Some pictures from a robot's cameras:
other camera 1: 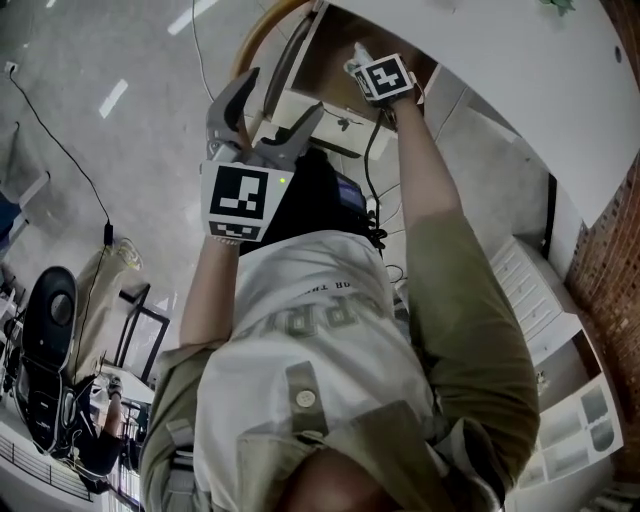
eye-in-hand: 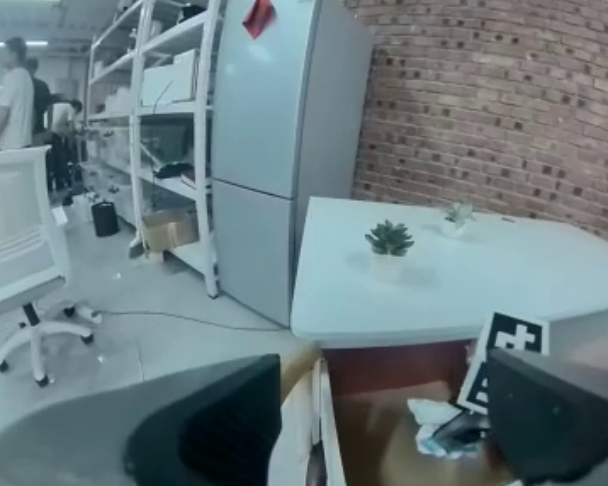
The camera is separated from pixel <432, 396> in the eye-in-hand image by 16.8 inches.
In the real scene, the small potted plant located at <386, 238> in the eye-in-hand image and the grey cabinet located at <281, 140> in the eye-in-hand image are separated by 27.7 inches, point to point.
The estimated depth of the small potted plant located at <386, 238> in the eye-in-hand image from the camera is 13.6 inches.
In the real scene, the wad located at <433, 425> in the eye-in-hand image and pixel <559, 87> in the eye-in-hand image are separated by 52.0 inches, point to point.
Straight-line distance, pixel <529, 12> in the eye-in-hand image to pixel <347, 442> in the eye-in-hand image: 63.8 inches.
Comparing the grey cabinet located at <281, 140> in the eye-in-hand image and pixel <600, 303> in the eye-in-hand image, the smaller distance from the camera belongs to pixel <600, 303> in the eye-in-hand image.
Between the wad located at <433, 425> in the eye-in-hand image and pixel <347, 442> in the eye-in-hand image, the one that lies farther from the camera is pixel <347, 442> in the eye-in-hand image.
